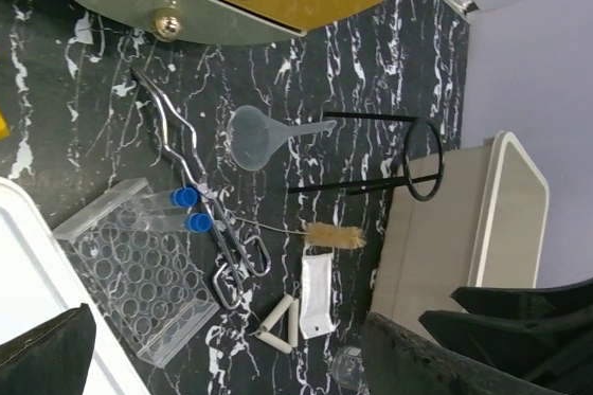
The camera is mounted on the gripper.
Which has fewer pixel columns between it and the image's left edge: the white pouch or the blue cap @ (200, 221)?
the blue cap
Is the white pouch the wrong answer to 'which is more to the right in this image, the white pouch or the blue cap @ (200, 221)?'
no
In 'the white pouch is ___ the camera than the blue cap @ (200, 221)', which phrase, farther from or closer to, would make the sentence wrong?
closer to
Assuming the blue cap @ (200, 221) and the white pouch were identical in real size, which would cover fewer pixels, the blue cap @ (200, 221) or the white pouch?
the white pouch
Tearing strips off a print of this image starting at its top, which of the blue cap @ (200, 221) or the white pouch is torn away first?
the blue cap
